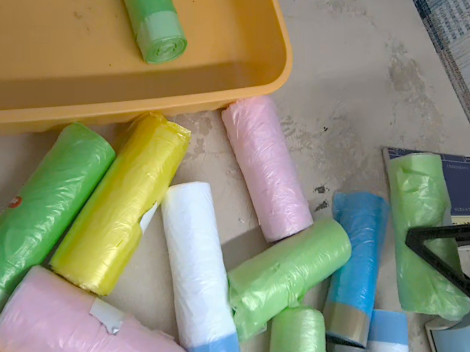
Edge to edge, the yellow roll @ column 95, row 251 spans 1.6 inches.
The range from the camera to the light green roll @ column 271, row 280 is 12.8 inches.
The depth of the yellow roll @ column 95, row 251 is 10.7 inches.
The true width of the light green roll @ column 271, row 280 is 1.9 inches.
